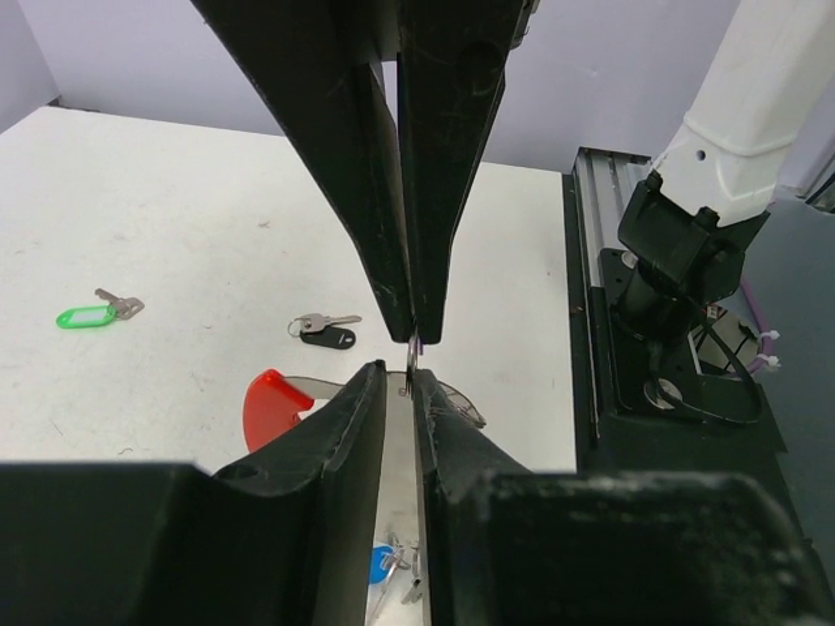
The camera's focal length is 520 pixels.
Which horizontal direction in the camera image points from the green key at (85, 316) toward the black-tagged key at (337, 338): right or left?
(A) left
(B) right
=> (B)
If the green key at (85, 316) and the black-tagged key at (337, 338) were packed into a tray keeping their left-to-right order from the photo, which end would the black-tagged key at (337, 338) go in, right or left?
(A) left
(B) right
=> (B)
